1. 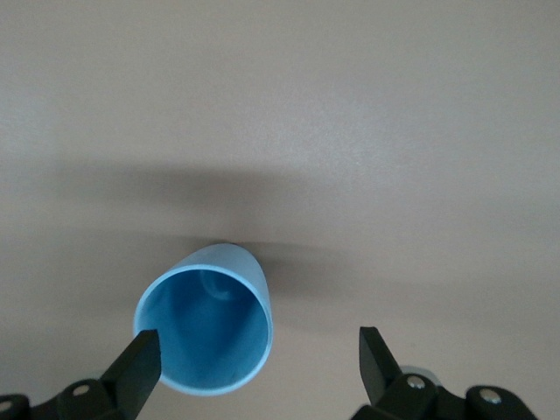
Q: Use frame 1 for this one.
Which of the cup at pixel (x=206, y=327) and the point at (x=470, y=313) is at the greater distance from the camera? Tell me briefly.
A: The more distant is the point at (x=470, y=313).
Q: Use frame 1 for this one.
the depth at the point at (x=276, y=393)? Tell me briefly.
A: About 30.2 cm.
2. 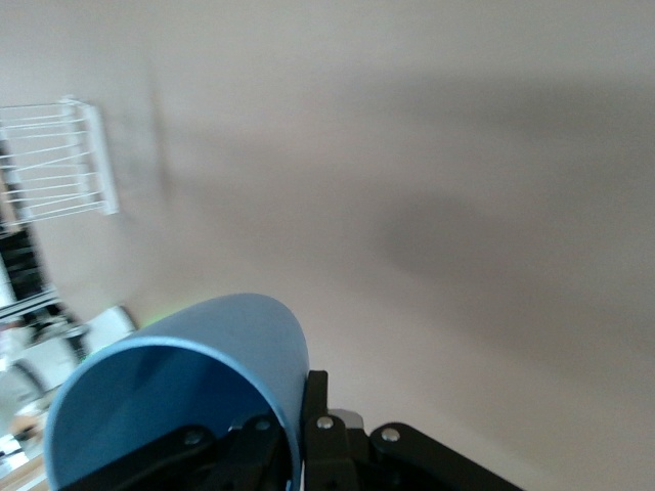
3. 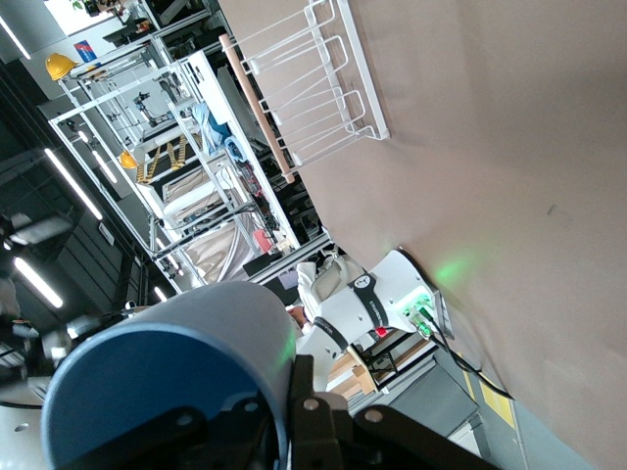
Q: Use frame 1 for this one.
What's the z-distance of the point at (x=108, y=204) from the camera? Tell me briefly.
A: It's 27.5 cm away.
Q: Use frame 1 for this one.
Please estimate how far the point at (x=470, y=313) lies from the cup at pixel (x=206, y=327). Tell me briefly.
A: About 22.3 cm, straight-line.
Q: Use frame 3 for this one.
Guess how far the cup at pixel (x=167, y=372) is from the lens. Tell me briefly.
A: The camera is 17.8 cm from the cup at pixel (x=167, y=372).
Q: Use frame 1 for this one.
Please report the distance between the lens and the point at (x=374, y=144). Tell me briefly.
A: The depth is 26.9 cm.
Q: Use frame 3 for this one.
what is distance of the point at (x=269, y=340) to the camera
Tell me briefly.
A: Roughly 14.2 cm from the viewpoint.
